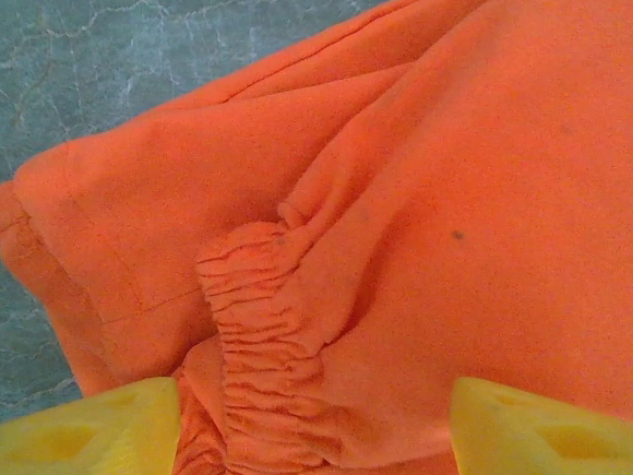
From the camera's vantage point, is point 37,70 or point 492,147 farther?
point 37,70

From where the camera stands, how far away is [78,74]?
6.08 inches

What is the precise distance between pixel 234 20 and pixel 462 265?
0.11 metres

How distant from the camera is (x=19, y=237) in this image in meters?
0.15

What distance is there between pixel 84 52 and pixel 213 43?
0.158 feet

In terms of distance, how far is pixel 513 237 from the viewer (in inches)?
4.39

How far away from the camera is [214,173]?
5.46 inches

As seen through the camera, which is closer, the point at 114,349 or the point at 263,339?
the point at 263,339

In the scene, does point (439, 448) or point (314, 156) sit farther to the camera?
point (314, 156)

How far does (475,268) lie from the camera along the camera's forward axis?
0.11 meters

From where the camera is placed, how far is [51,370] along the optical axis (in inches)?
7.19

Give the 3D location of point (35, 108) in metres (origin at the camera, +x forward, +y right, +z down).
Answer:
(0.158, -0.106, -0.048)

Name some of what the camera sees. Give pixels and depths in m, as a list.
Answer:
- gathered waistband [271, 340]: 0.129 m

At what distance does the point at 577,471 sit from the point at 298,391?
82 mm

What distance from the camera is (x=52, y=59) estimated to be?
0.15 m

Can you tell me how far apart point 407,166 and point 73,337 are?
13.9cm

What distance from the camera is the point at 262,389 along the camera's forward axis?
0.13 meters

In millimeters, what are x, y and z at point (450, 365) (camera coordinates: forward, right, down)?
(114, 36, 34)
